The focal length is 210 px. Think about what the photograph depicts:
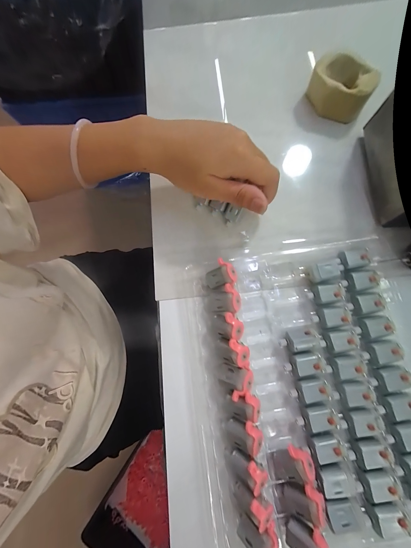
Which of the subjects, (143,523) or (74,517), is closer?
(74,517)

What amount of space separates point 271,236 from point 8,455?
1.000ft

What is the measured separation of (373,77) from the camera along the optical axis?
0.23 metres

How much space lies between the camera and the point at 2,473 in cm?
16.2

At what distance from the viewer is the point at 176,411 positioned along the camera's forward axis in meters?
0.20

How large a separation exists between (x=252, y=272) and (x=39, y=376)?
245 millimetres

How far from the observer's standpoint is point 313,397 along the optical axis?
0.18 metres

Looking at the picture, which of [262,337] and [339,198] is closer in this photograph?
[262,337]

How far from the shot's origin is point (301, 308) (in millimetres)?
210

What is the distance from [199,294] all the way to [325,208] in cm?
17.1

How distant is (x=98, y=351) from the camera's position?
0.31 m

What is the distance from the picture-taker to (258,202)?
6.98 inches

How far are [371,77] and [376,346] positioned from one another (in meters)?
0.29

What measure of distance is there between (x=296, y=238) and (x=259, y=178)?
0.262ft

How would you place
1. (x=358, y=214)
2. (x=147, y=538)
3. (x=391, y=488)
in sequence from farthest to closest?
1. (x=147, y=538)
2. (x=358, y=214)
3. (x=391, y=488)

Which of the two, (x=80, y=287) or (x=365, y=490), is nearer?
(x=365, y=490)

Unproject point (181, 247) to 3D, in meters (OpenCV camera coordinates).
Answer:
(-0.027, -0.029, 0.233)

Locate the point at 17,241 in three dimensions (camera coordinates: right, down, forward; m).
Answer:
(-0.205, -0.035, 0.228)

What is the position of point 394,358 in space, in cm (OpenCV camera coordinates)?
(16.8, 7.5, 18.6)

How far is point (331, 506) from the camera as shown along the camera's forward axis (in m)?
0.16

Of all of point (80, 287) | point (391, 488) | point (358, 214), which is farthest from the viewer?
point (80, 287)

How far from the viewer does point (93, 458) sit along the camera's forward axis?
36.6 centimetres

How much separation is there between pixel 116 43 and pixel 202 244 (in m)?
0.59
